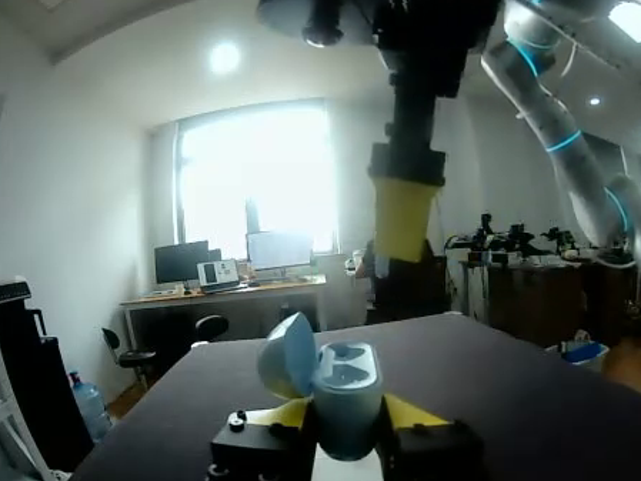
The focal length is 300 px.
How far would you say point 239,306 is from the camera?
2547 millimetres

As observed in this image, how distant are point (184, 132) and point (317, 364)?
339.3 cm

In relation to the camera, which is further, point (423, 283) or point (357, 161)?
point (357, 161)

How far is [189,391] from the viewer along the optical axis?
40.6 cm

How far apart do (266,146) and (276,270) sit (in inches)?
49.18

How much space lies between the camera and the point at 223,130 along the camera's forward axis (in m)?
2.892

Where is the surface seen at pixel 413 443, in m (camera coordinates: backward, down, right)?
(-0.065, 0.054, 0.025)

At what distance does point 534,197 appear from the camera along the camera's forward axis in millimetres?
2540

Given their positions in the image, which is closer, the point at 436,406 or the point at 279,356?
the point at 279,356

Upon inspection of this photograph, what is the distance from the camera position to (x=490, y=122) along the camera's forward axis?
2579 millimetres

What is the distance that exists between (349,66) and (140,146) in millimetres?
2193

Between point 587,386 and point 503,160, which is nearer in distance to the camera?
point 587,386

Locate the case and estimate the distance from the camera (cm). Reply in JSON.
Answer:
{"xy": [344, 388], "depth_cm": 9.0}

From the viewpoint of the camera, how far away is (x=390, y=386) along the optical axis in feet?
1.216

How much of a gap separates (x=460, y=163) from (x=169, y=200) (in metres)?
2.997

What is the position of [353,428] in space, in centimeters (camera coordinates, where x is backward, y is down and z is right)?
(-8.9, 6.5, 1.1)

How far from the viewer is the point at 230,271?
237.6 cm

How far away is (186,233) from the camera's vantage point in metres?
2.888
